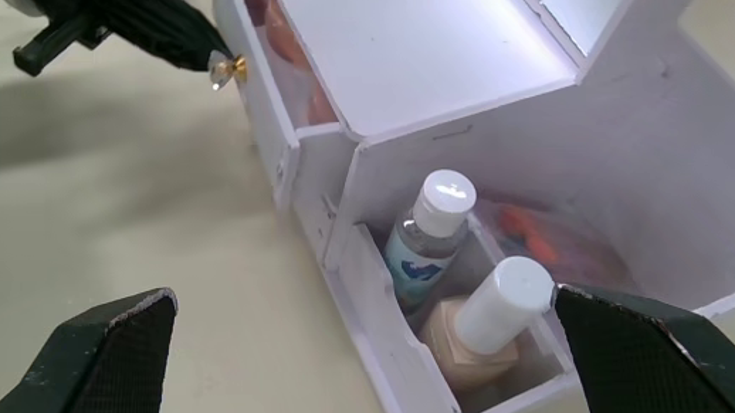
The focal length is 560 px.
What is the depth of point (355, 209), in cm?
27.2
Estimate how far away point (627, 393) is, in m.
0.081
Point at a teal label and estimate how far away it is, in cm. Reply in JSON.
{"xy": [416, 273], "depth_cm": 26.5}
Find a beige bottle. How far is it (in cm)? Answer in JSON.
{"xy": [468, 332], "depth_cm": 23.8}
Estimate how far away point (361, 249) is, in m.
0.280
